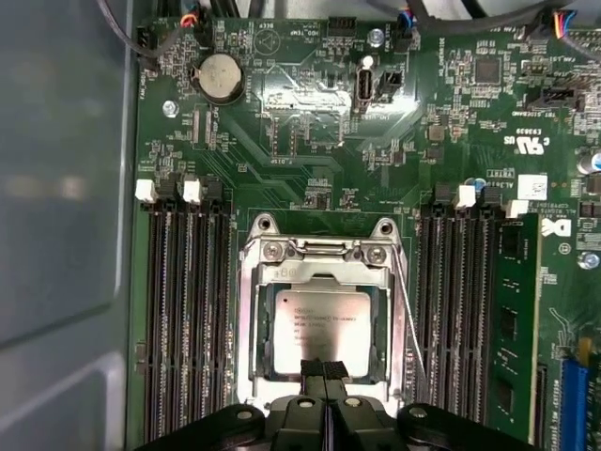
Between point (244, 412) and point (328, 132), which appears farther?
point (328, 132)

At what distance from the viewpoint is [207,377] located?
0.172 m

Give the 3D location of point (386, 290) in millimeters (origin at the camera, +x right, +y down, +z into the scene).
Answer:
(39, 27, 168)

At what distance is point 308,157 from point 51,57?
4.04 inches

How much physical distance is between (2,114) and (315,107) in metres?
0.116

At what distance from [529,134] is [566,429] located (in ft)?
0.441

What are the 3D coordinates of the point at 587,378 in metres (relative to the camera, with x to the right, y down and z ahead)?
(0.123, 0.063, 0.157)

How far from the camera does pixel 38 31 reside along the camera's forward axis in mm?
115

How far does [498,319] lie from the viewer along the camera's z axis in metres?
0.160

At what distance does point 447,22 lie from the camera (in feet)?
0.530

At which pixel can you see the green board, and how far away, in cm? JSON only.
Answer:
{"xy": [310, 160], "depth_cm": 17.2}

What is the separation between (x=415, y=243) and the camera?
170 millimetres

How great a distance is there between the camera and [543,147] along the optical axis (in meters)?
0.169

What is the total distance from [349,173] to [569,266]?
0.359ft

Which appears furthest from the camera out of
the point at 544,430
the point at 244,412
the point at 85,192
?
the point at 544,430

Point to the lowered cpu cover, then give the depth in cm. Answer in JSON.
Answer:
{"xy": [251, 324], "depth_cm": 17.1}

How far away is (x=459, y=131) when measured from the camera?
169mm

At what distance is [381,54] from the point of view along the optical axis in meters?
0.171

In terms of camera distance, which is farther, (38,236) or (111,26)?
(111,26)
